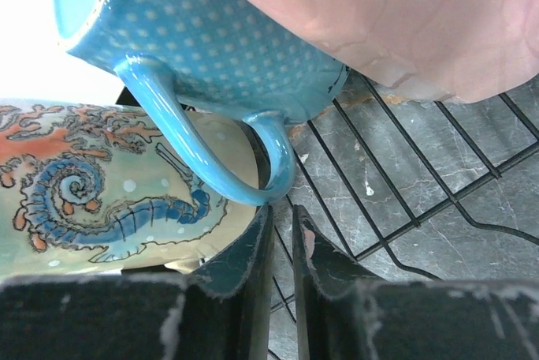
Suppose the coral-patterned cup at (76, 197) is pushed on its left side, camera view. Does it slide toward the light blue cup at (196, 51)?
Yes
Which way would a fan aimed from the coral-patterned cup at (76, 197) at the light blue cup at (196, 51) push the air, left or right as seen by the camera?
Right
